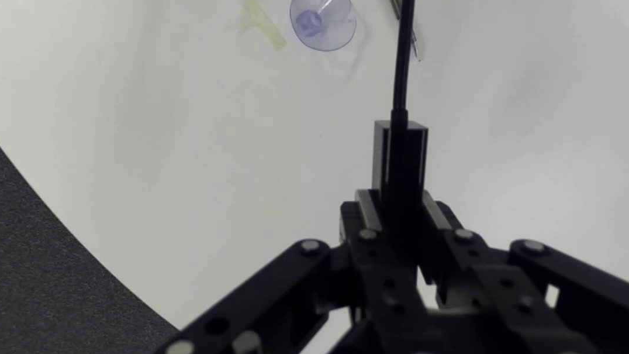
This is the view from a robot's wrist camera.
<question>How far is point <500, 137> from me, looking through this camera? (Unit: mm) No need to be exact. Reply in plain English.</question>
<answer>Looks like 287 millimeters.</answer>
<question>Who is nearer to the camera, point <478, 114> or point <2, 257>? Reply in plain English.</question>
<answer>Point <478, 114>, it seems.</answer>
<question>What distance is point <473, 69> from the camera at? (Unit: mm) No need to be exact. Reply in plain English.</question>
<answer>It's about 262 millimeters away.</answer>
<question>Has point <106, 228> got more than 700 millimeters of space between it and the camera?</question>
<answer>No</answer>
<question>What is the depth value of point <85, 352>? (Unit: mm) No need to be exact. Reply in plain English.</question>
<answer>Maybe 1505 millimeters.</answer>
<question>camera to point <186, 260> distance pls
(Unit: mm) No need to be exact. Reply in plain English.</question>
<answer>About 338 millimeters.</answer>
